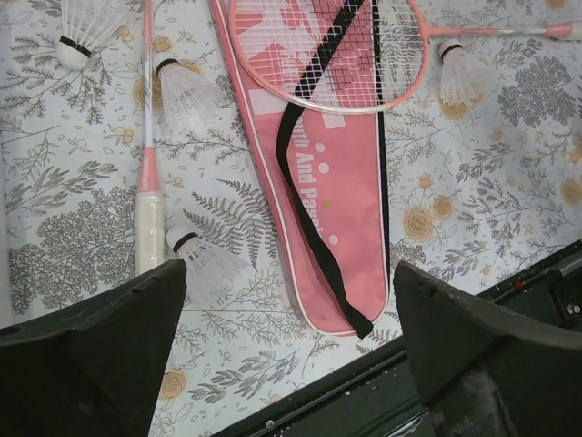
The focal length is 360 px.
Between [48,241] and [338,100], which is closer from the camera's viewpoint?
[48,241]

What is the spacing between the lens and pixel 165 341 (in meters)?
0.126

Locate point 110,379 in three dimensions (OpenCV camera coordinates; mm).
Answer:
(-46, 40, 88)

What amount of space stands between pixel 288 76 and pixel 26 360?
1.235 ft

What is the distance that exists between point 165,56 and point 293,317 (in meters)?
0.299

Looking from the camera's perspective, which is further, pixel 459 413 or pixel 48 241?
pixel 48 241

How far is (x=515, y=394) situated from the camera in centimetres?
6.8

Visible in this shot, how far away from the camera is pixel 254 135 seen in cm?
36.6

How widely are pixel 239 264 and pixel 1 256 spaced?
207 mm

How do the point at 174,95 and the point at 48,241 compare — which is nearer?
the point at 48,241

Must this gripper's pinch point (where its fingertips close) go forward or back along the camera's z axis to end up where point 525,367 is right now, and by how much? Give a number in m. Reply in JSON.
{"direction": "back", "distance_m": 0.085}

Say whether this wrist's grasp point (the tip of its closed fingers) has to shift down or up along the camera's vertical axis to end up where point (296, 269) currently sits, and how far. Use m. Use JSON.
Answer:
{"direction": "down", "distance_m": 0.028}

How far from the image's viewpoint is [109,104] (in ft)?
1.133

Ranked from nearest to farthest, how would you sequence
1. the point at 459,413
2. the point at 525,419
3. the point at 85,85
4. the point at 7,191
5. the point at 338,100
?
the point at 525,419, the point at 459,413, the point at 7,191, the point at 85,85, the point at 338,100

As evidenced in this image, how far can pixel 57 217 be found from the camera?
0.321 m

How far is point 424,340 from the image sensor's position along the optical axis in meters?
0.114

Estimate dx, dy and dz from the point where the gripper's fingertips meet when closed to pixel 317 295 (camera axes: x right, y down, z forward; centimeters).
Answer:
(2.7, 5.4, 20.5)

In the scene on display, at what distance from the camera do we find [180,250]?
322 millimetres

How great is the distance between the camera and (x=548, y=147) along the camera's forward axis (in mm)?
496

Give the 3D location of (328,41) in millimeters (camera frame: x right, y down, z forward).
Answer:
(42, -207, 404)

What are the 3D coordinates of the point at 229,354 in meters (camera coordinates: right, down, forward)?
(-0.061, 0.130, 0.346)

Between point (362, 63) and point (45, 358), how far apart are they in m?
0.424

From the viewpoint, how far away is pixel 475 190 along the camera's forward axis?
0.451 metres

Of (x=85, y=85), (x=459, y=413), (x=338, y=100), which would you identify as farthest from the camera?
(x=338, y=100)

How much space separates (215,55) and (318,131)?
13.8 cm

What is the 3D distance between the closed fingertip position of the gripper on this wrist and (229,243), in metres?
0.219

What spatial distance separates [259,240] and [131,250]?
0.405 ft
